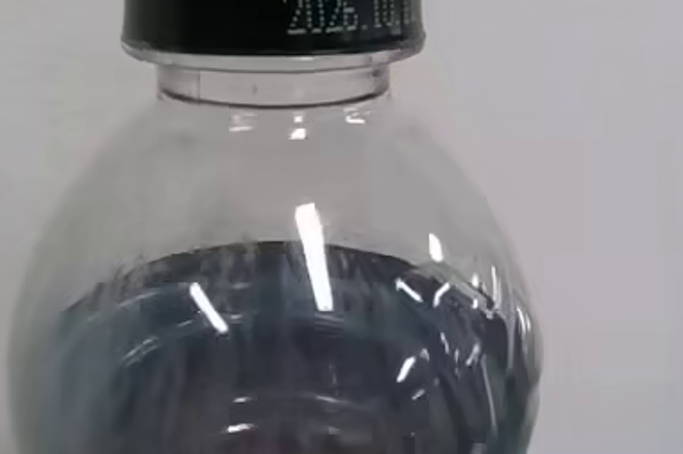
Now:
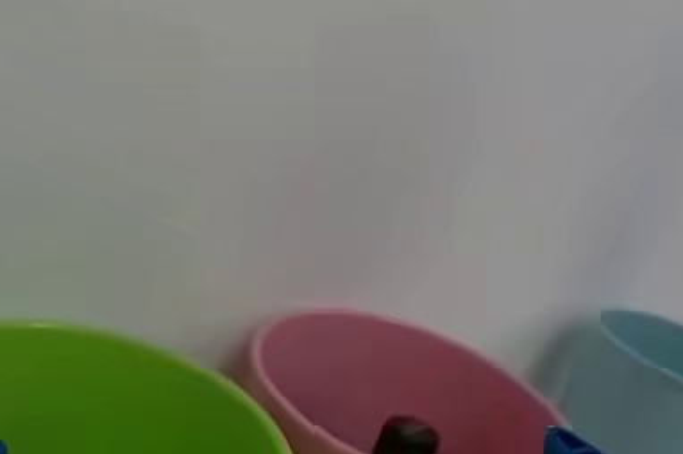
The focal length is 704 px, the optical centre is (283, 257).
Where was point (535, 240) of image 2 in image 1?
[569, 427]
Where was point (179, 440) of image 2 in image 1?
out of view
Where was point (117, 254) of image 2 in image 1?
out of view
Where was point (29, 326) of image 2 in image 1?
out of view
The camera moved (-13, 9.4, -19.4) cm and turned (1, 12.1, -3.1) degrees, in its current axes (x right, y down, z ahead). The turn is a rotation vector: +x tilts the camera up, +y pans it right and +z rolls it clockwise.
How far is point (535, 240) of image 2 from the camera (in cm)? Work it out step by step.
In image 1: (569, 427)
Lens distortion: small
Without the rotation = (569, 427) rotated by (-1, -12.1, 3.1) degrees = (399, 440)
Disparity in y = 440 - 240 = 200 px
Pixels from centre = 440 - 257 = 183 px
Depth = (focal length * move down - pixels from centre * move ahead) / disparity = (704 * 9.4 - 183 * (-19.4)) / 200 = (6617.6 - (-3550.2)) / 200 = 10167.8 / 200 = 50.8 cm
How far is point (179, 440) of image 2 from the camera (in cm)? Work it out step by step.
In image 1: out of view, so can't triangulate
Estimated depth ≈ 31.4 cm
